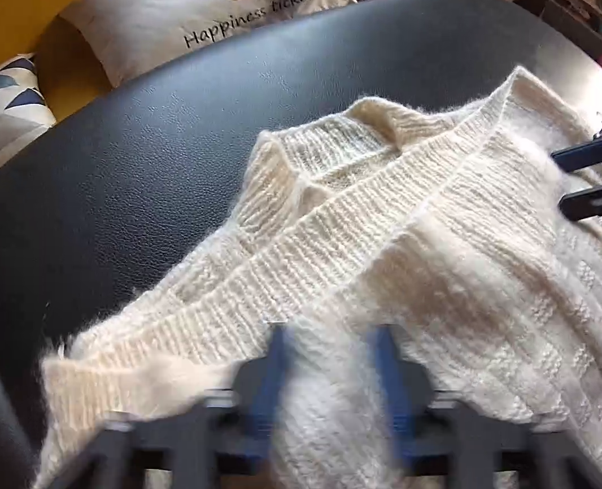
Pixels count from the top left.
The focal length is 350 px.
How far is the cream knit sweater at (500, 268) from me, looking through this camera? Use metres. around 0.139 metres
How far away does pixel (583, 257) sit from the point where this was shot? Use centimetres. around 15.2 centimetres
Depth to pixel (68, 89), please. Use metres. around 0.479 metres
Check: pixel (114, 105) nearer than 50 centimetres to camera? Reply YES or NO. YES
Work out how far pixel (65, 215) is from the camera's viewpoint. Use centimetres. around 18.5 centimetres
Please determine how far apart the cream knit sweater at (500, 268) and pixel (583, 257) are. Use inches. around 2.9 inches
